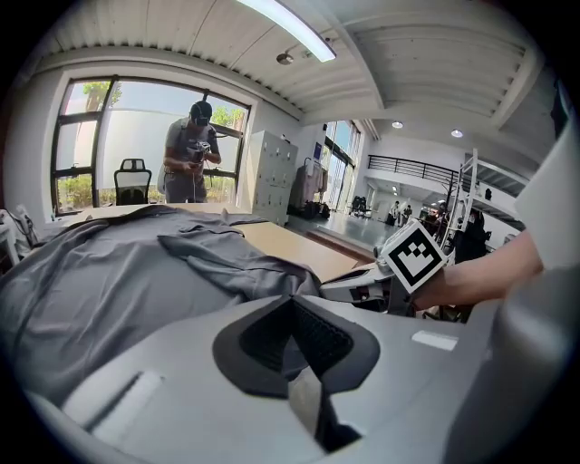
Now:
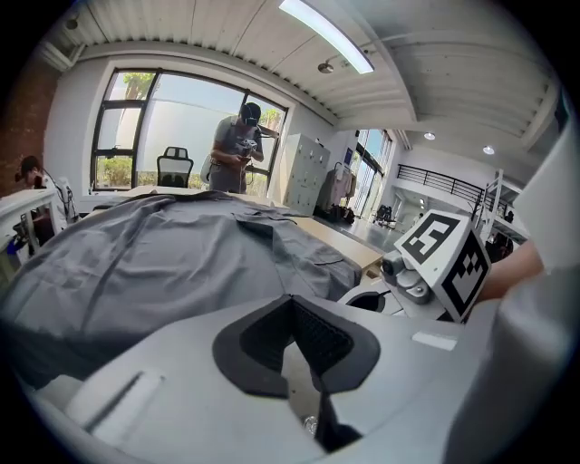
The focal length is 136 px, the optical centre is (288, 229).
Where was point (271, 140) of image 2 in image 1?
[235, 140]
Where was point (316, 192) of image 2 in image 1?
[288, 190]
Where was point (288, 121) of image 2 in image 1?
[252, 120]
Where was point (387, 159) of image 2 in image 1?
[357, 150]
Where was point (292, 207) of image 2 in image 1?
[260, 209]
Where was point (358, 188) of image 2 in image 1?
[330, 182]
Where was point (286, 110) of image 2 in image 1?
[249, 108]
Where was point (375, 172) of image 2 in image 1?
[346, 165]
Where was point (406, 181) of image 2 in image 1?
[377, 171]
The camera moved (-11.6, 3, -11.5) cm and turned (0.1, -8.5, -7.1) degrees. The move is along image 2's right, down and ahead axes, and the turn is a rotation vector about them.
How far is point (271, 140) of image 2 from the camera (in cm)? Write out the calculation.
Same point in image 1: (235, 140)
Lens distortion: too large to triangulate
Depth by eye ≈ 261.2 cm
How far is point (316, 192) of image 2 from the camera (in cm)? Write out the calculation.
Same point in image 1: (288, 190)
Lens distortion: small
Without the rotation = (288, 190) rotated by (-0.1, 8.5, 7.1) degrees = (313, 191)
Disparity in x = 313 − 316 = -3 px, too small to triangulate
Depth by eye ≈ 284.5 cm
